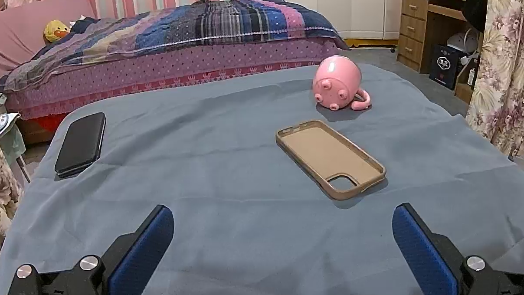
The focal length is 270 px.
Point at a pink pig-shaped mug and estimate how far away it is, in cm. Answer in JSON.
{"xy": [338, 76], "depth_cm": 40.6}
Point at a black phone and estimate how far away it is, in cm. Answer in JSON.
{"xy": [80, 151], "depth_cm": 32.4}
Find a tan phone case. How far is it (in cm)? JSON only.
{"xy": [316, 147], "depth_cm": 34.4}
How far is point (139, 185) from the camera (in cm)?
28.7
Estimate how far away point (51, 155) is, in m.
0.335
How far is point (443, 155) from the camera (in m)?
0.314
